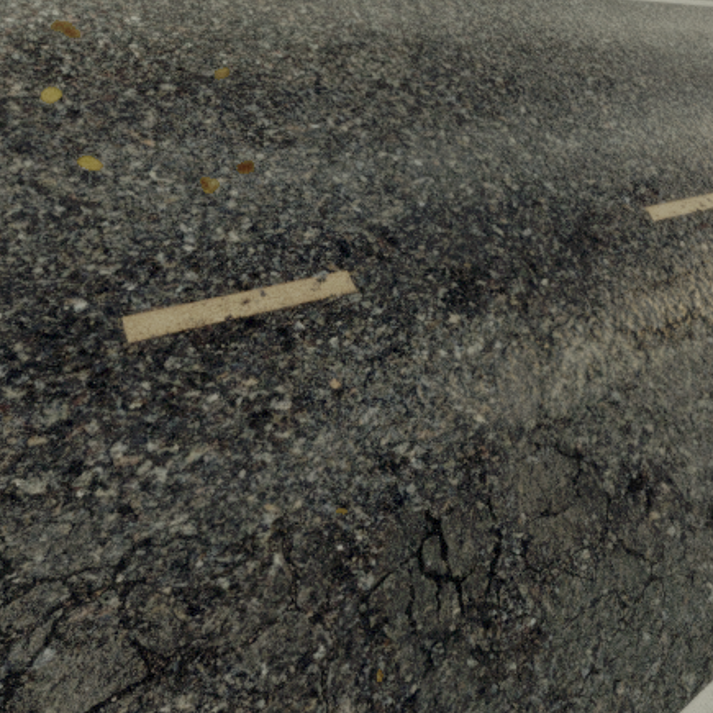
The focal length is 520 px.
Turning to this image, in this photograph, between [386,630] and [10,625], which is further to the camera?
[386,630]

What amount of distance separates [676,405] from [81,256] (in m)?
4.67

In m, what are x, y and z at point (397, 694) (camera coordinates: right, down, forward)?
(0.25, 1.87, 3.06)

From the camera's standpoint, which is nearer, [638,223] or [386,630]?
[386,630]

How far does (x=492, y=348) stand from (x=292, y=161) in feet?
7.10

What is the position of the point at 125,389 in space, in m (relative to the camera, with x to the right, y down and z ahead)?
(-1.31, 0.17, 3.22)

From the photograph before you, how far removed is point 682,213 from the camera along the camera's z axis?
5274mm

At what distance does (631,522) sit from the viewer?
3.82 metres

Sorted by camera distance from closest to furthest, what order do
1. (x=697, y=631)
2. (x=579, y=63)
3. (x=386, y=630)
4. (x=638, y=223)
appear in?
(x=386, y=630)
(x=697, y=631)
(x=638, y=223)
(x=579, y=63)

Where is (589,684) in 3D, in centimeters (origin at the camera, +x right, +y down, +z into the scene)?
(150, 208, 336)

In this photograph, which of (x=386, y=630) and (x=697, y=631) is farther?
(x=697, y=631)

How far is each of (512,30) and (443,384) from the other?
4.70m

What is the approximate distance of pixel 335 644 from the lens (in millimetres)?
3059

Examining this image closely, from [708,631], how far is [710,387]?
6.58ft

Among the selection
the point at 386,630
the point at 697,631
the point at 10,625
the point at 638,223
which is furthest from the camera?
the point at 638,223

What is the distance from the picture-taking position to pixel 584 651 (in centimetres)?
342

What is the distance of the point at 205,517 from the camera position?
3098 mm

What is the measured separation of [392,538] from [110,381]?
1.91 m

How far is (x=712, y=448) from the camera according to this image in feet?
14.0

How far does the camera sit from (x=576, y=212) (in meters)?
4.82

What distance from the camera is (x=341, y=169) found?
4245 millimetres

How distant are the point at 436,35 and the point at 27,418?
5.13 meters

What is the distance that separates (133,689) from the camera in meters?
2.78
